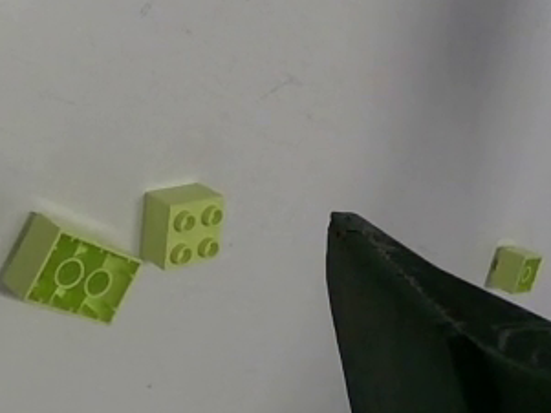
[INFO] the upturned green lego near 68,267 distance from the square green lego near 183,227 (inches): 2
[INFO] 3D dist the point at 64,37 to the point at 204,178 (inches): 4
[INFO] Euclidean distance the point at 328,75 to the point at 540,106 (inches): 10
[INFO] the point at 328,75 observed depth (inches): 15
[INFO] the point at 540,106 depth (inches): 23
